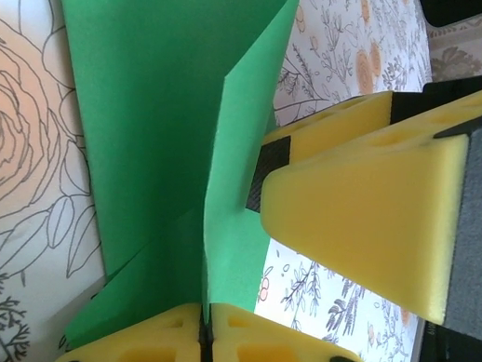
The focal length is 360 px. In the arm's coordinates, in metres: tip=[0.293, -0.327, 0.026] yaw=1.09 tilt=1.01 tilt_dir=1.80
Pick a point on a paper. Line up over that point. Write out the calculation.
Paper: at (150, 102)
Going straight down, the gripper lands at: (174, 313)
Offset right in the picture ~ -0.016 m
Offset up in the picture ~ 0.055 m
Picture right, in the arm's axes = (cos(yaw), sin(yaw)) = (cos(1.09), sin(1.09)) = (0.462, 0.887)
Picture up, in the arm's axes = (-sin(yaw), cos(yaw)) = (-0.887, 0.462)
Move = offset right * picture right + offset up * picture up = -0.016 * (0.462, 0.887) + 0.055 * (-0.887, 0.462) = (-0.056, 0.011) m
Goal = tip + move = (0.293, -0.327) + (-0.056, 0.011) = (0.237, -0.316) m
Length of the move = sqrt((-0.056)**2 + 0.011**2) = 0.057 m
Lined up before moving (within 0.02 m)? 0.057 >= 0.02, so no
